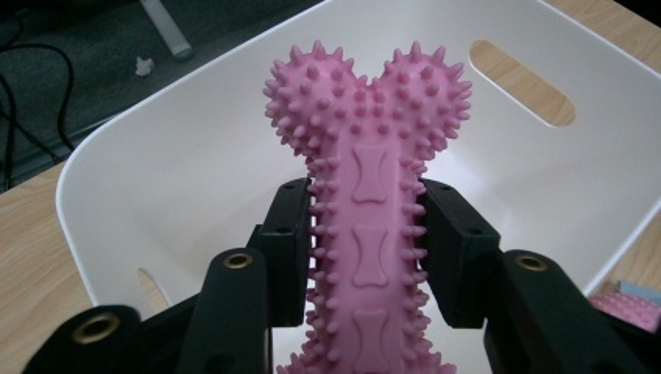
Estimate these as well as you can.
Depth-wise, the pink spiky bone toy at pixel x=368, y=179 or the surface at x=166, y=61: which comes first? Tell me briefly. the pink spiky bone toy at pixel x=368, y=179
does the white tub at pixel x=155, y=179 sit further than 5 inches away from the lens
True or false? true
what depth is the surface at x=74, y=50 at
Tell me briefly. About 50 inches from the camera.
